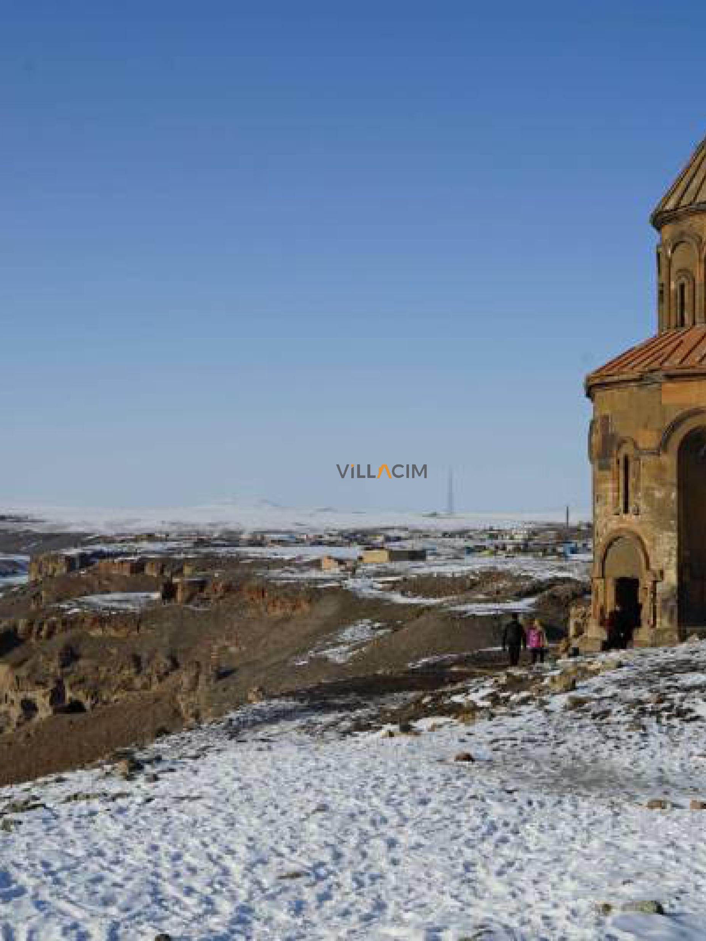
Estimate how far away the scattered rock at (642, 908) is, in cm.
963.3
